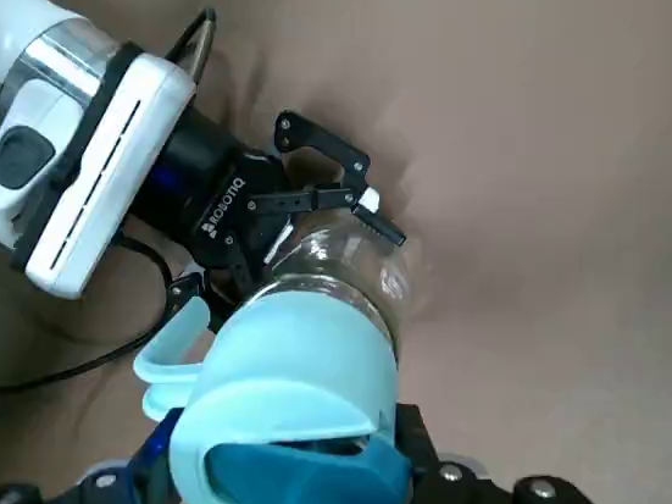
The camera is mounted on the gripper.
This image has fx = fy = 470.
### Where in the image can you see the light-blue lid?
(296, 399)

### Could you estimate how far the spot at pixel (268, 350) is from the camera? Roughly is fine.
Somewhere near 5 inches.

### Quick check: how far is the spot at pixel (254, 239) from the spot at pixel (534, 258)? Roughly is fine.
~7 inches

